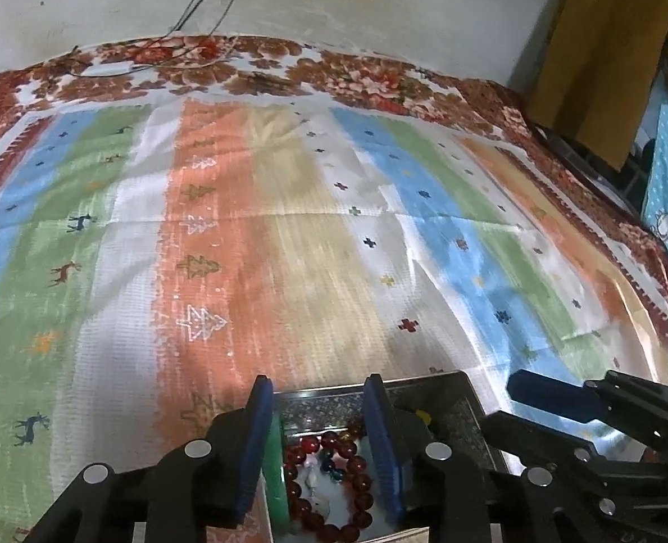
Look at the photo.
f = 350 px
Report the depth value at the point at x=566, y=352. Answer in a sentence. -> The camera sees the point at x=566, y=352 at a depth of 34.8 centimetres.
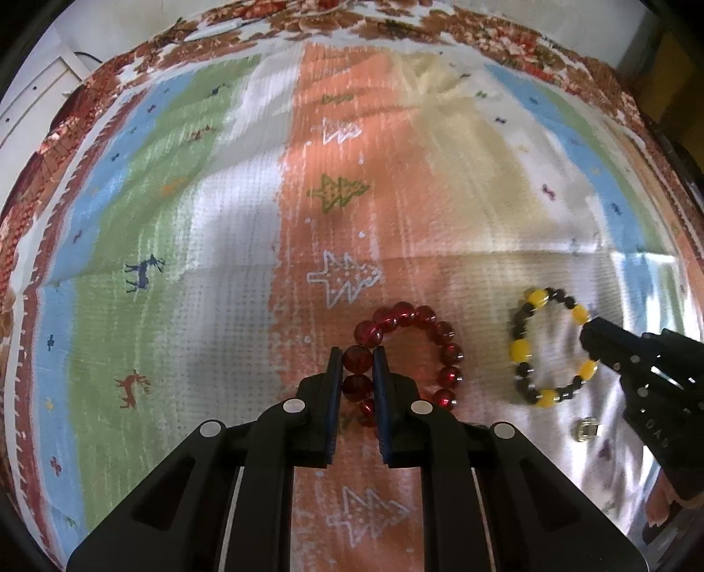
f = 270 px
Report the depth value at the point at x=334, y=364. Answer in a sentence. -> The camera sees the point at x=334, y=364 at a depth of 10.5 centimetres.
